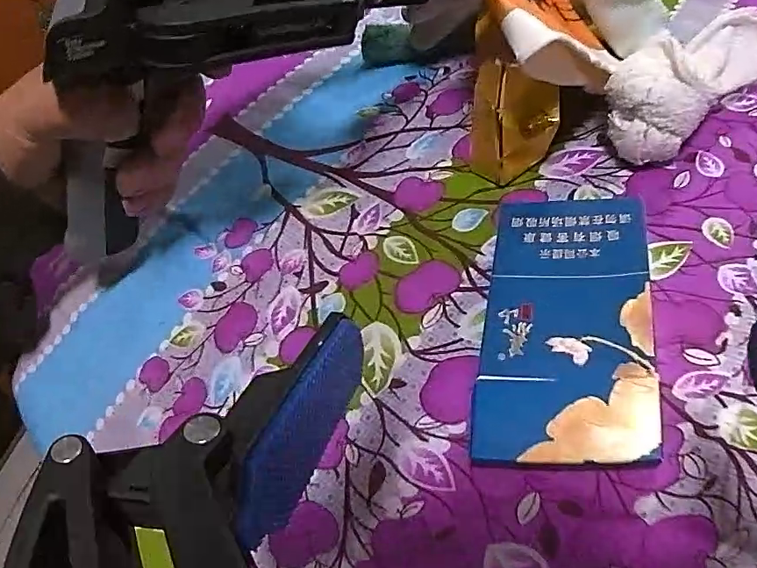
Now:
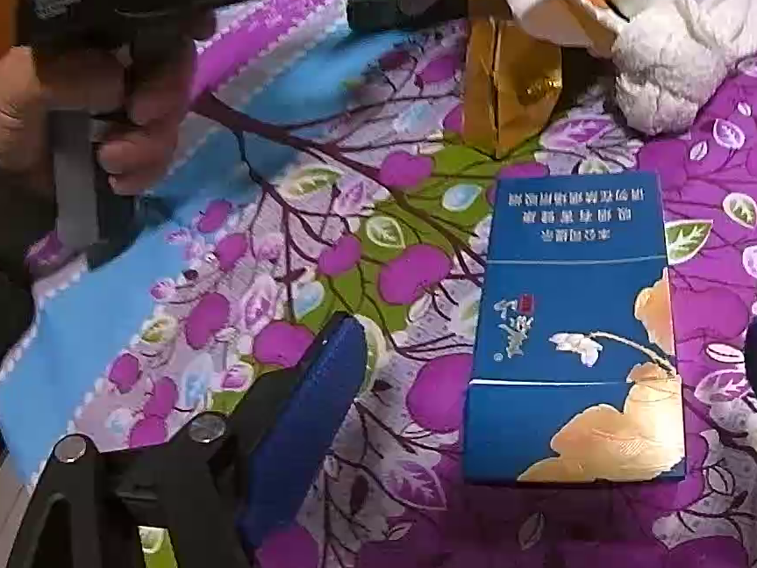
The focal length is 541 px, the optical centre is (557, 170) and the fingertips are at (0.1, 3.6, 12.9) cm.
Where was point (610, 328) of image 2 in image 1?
[599, 333]
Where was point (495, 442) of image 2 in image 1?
[498, 429]
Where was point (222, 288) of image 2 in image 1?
[249, 298]
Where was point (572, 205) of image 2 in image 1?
[567, 228]
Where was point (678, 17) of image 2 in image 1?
[664, 60]
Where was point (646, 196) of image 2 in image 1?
[632, 220]
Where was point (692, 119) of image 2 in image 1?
[676, 151]
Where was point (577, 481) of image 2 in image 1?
[568, 462]
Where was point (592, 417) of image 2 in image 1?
[582, 407]
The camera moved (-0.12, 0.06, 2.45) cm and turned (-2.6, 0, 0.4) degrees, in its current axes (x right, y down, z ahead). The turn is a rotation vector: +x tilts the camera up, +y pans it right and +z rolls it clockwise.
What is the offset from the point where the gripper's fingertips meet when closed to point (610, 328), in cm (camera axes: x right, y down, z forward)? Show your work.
Same point in image 1: (599, 333)
Lens distortion: small
Corrected for the turn = (599, 333) rotated by (2.6, 0, -0.4) degrees = (600, 306)
Disparity in y = 306 - 328 = -22 px
Pixels from centre = 306 - 170 = 136 px
Depth = (focal length * move down - pixels from centre * move ahead) / disparity = (541 * 0.06 - 136 * 2.45) / (-22) = (32.46 - 333.2) / (-22) = -300.74 / (-22) = 13.7 cm
Right of the camera = (x - centre x) * depth / focal length = (610 - 557) * 13.7 / 541 = 1.3 cm
Down from the camera = (y - centre y) * depth / focal length = (328 - 170) * 13.7 / 541 = 4.0 cm
Offset = (right, down, depth) - fingertips = (1.3, 4.0, 13.7) - (0.1, 3.6, 12.9) = (1.2, 0.4, 0.8) cm
Between the fingers? maybe
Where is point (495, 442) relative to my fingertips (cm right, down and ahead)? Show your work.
Same point in image 1: (498, 429)
Lens distortion: noticeable, but triangulation still works here
Corrected for the turn = (498, 429) rotated by (2.6, 0, -0.4) degrees = (501, 400)
Disparity in y = 400 - 442 = -42 px
Pixels from centre = 400 - 170 = 230 px
Depth = (focal length * move down - pixels from centre * move ahead) / disparity = (541 * 0.06 - 230 * 2.45) / (-42) = (32.46 - 563.5) / (-42) = -531.04 / (-42) = 12.6 cm
Right of the camera ≈ -1.6 cm
Down from the camera ≈ 6.9 cm
Offset = (right, down, depth) - fingertips = (-1.6, 6.9, 12.6) - (0.1, 3.6, 12.9) = (-1.7, 3.3, -0.3) cm
Between the fingers? no
